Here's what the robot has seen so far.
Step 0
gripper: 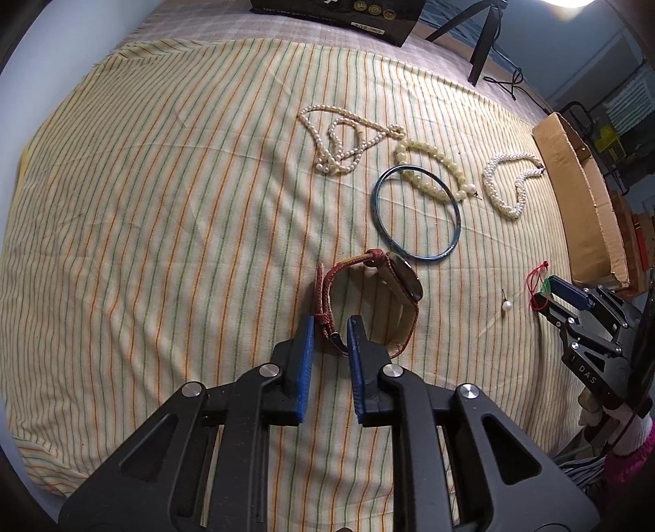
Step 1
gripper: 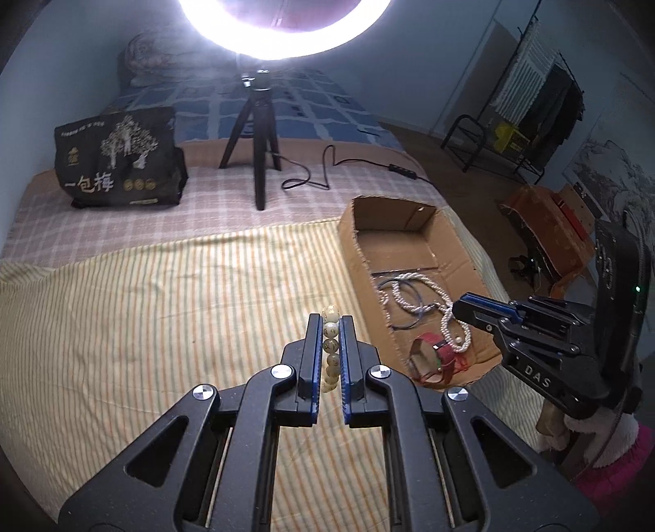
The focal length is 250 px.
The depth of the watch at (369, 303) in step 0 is 0.142 m.
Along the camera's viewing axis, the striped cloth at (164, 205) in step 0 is 0.127 m out.
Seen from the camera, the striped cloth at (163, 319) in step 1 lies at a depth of 0.225 m.
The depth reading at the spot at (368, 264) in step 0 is 0.133 m.
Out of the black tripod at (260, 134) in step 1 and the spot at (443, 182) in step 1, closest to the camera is the black tripod at (260, 134) in step 1.
